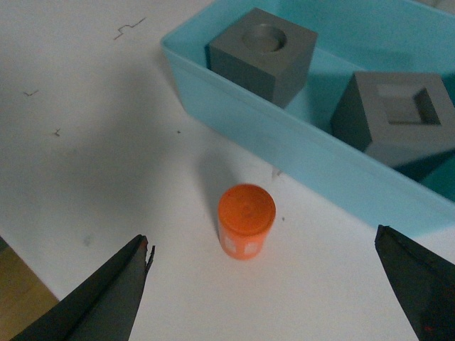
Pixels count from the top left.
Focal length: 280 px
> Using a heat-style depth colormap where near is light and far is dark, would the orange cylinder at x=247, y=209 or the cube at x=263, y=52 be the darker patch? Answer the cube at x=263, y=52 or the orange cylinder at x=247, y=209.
The cube
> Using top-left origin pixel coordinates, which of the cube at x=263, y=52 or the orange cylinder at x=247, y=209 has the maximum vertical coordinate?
The orange cylinder
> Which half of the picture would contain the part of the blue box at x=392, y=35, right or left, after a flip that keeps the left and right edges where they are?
Right
